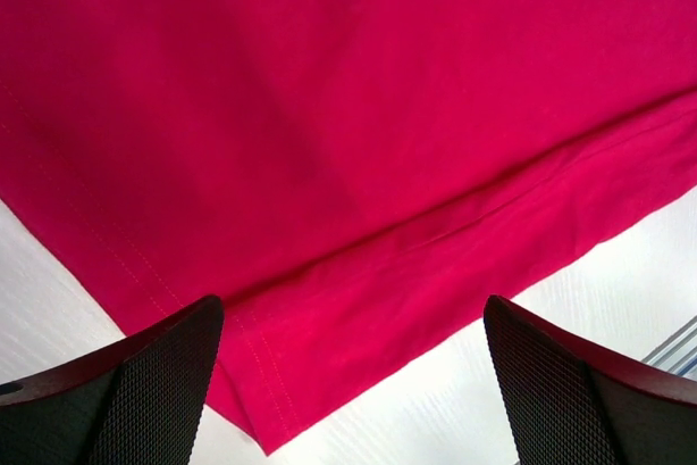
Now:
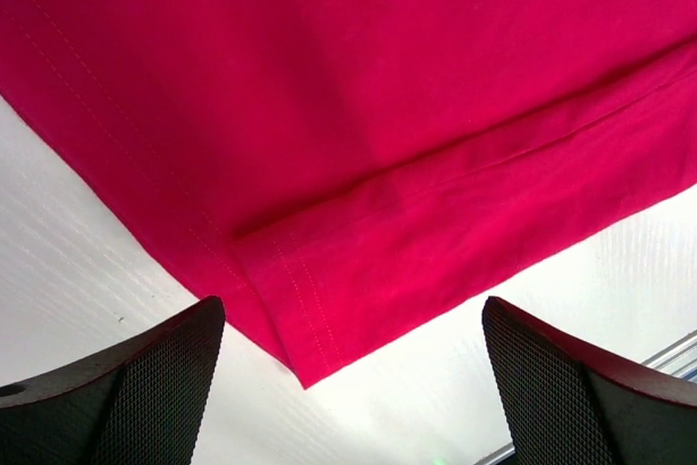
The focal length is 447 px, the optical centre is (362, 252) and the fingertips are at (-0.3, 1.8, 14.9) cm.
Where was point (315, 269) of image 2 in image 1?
[273, 342]
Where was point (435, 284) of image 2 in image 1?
[380, 350]
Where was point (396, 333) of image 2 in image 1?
[349, 396]
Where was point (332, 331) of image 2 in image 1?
[290, 398]
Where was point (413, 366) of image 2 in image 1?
[368, 428]
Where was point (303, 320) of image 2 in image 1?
[264, 388]
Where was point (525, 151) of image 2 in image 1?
[443, 234]
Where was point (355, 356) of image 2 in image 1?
[313, 420]
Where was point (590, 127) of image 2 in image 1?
[493, 214]
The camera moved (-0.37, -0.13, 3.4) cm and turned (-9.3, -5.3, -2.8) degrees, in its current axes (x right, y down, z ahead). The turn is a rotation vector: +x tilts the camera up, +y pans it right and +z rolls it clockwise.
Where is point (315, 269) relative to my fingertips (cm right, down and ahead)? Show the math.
Match in image 1: (273, 342)
Lens distortion: small
Corrected for the turn = (273, 342) rotated by (9.3, 5.3, 2.8) degrees = (314, 264)
Parallax in y = 264 - 269 = -5 px, too small to triangulate
Depth by eye ≈ 18.5 cm
Right of the camera = (x - centre x) · depth / focal length = (315 - 362) · 18.5 / 447 = -1.9 cm
Down from the camera = (y - centre y) · depth / focal length = (269 - 252) · 18.5 / 447 = 0.7 cm
Offset = (right, down, depth) - fingertips = (-1.9, 0.7, 18.5) - (-0.3, 1.8, 14.9) = (-1.6, -1.1, 3.6) cm
Between the fingers? no
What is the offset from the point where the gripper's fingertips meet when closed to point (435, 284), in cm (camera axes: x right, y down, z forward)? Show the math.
Match in image 1: (380, 350)
Lens distortion: small
Corrected for the turn = (380, 350) rotated by (9.3, 5.3, 2.8) degrees = (418, 278)
Parallax in x = 418 - 435 = -17 px
Pixels from centre = 418 - 362 = 56 px
Depth = (focal length · move right - pixels from centre · move ahead) / parallax = (447 · (-0.37) - 56 · 3.4) / (-17) = (-165.39 - 190.4) / (-17) = -355.79 / (-17) = 20.9 cm
Right of the camera = (x - centre x) · depth / focal length = (435 - 362) · 20.9 / 447 = 3.4 cm
Down from the camera = (y - centre y) · depth / focal length = (284 - 252) · 20.9 / 447 = 1.5 cm
Offset = (right, down, depth) - fingertips = (3.4, 1.5, 20.9) - (-0.3, 1.8, 14.9) = (3.7, -0.3, 6.0) cm
Between the fingers? no
